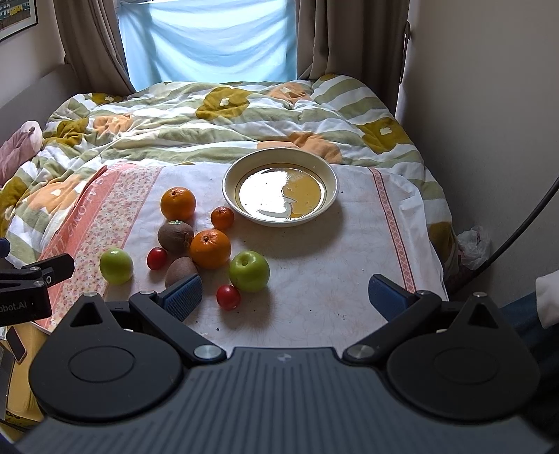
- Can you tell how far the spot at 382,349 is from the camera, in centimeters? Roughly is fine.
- ~6 centimetres
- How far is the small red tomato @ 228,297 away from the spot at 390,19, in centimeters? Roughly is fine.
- ~151 centimetres
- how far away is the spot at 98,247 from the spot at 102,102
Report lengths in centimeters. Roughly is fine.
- ~136 centimetres
